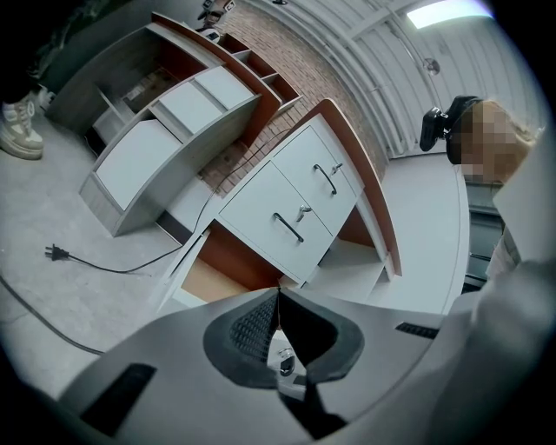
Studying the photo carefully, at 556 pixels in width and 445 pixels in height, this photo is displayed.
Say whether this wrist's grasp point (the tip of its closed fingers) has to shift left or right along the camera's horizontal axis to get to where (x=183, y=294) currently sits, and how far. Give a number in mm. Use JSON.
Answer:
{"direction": "left", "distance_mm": 217}

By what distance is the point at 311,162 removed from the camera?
350 millimetres

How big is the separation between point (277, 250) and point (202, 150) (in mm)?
480

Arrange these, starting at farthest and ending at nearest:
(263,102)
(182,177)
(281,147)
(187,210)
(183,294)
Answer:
(187,210) > (182,177) > (263,102) > (281,147) > (183,294)

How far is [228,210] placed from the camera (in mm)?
272

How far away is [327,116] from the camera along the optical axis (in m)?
0.343

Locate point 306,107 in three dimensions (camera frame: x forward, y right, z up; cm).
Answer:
(93.3, 26.2, 102.1)

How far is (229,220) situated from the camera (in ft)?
0.901

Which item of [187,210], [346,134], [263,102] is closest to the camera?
[346,134]

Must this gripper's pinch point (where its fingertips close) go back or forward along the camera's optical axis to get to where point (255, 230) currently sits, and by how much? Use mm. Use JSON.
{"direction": "forward", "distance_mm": 192}

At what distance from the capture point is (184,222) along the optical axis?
0.636m

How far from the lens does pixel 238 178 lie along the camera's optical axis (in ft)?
2.569

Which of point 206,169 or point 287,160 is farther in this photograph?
point 206,169

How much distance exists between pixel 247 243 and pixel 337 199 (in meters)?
0.313

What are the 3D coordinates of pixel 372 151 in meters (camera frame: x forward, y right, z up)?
(1.421, 1.288, 0.955)

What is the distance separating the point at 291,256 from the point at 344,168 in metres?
0.348

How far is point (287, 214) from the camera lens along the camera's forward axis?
0.333 meters

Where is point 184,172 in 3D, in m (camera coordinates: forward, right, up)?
(0.464, -0.383, 0.208)

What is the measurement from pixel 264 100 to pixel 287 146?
29.4cm

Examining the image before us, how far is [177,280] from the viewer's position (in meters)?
0.235

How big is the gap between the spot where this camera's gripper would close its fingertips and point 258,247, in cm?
20.4

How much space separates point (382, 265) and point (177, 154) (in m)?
1.086

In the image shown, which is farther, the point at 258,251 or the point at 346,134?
the point at 346,134

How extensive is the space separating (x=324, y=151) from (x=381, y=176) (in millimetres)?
1904

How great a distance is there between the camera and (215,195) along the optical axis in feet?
2.339

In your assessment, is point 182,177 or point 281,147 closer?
point 281,147

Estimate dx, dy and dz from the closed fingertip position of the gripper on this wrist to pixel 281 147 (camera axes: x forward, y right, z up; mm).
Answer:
(199, 5, 245)
